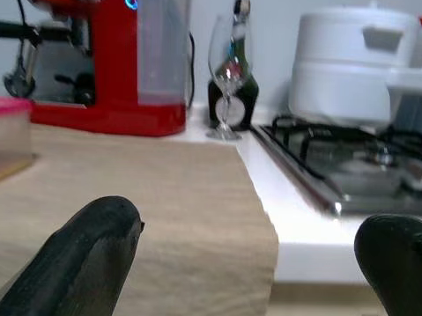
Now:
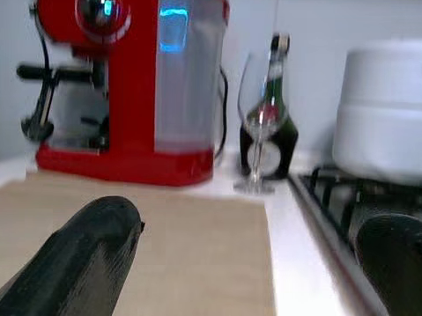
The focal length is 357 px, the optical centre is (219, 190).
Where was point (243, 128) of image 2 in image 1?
[213, 83]
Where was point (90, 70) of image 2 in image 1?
[69, 29]
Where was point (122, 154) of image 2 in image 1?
[108, 107]
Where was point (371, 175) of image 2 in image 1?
[321, 121]
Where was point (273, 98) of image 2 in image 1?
[236, 57]
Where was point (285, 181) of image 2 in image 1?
[249, 132]
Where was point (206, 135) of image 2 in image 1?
[181, 91]
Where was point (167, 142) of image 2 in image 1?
[150, 95]
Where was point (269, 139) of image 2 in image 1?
[234, 94]
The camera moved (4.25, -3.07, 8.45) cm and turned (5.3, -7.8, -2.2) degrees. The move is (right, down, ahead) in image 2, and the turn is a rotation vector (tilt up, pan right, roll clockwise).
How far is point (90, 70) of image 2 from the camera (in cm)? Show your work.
In image 1: (69, 29)
Lens distortion: small
Corrected for the turn = (69, 29) rotated by (-5.3, 7.8, 2.2) degrees = (133, 69)
Parallax in x = 133 - 90 = 43 px
Pixels from centre = 133 - 219 = -86 px
Depth = (focal length × move right - pixels from centre × move ahead) / parallax = (357 × 4.25 - (-86) × 8.45) / 43 = (1517.25 - (-726.7)) / 43 = 2243.95 / 43 = 52.2 cm
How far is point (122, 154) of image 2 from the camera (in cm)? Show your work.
In image 1: (108, 107)
Lens distortion: small
Corrected for the turn = (108, 107) rotated by (-5.3, 7.8, 2.2) degrees = (163, 140)
Parallax in x = 163 - 122 = 41 px
Pixels from centre = 163 - 219 = -56 px
Depth = (focal length × move right - pixels from centre × move ahead) / parallax = (357 × 4.25 - (-56) × 8.45) / 41 = (1517.25 - (-473.2)) / 41 = 1990.45 / 41 = 48.5 cm
